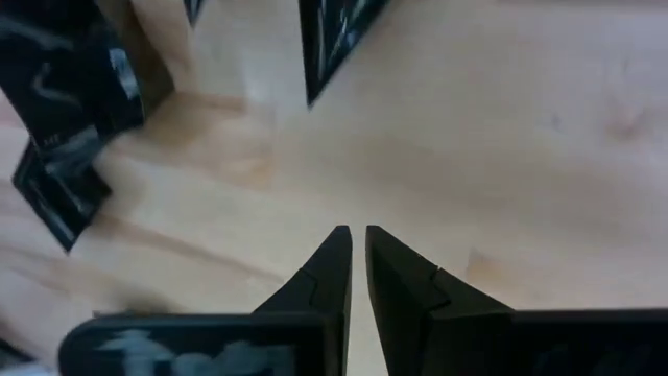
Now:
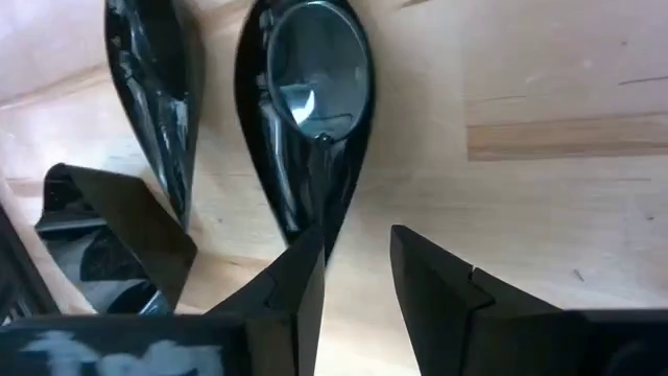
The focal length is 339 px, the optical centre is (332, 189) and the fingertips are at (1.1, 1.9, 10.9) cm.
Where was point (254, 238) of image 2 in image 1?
[250, 74]
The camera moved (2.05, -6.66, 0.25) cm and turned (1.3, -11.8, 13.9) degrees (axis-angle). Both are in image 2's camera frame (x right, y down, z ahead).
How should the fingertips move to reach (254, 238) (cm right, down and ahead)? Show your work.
Same point in image 1: (250, 74)
Lens distortion: small
Without the rotation = (250, 74) rotated by (-1.3, 11.8, -13.9) degrees = (298, 100)
Disparity in y = 100 − 238 = -138 px
Pixels from centre = 100 − 189 = -89 px
Depth = (focal length × move down − pixels from centre × move ahead) ÷ disparity = (339 × (-6.66) − (-89) × 0.25) ÷ (-138) = (-2257.74 − (-22.25)) ÷ (-138) = -2235.49 ÷ (-138) = 16.2 cm
Right of the camera = (x − centre x) × depth ÷ focal length = (254 − 332) × 16.2 ÷ 339 = -3.7 cm
Down from the camera = (y − centre y) × depth ÷ focal length = (238 − 189) × 16.2 ÷ 339 = 2.3 cm
Offset = (right, down, depth) − fingertips = (-3.7, 2.3, 16.2) − (1.1, 1.9, 10.9) = (-4.8, 0.4, 5.3) cm
Is that point where the fingertips would close? no
